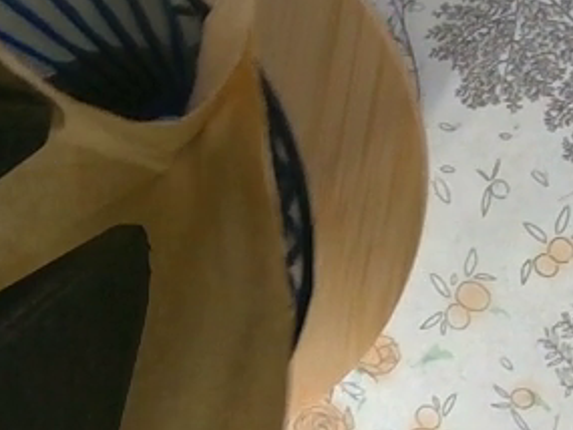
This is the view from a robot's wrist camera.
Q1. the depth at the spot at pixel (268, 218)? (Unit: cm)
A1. 11.9 centimeters.

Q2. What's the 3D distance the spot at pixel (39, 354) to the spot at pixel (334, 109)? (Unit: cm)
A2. 8.7 centimeters.

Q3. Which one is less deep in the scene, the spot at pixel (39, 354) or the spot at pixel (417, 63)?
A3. The spot at pixel (39, 354).

